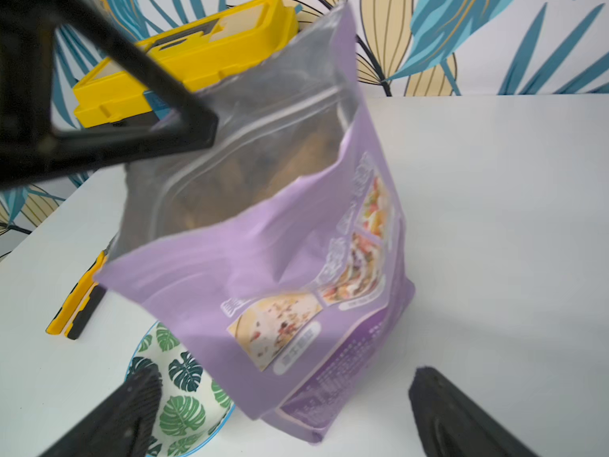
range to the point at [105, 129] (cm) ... 10.1
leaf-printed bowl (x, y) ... [177, 390]
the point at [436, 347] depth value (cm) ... 25.2
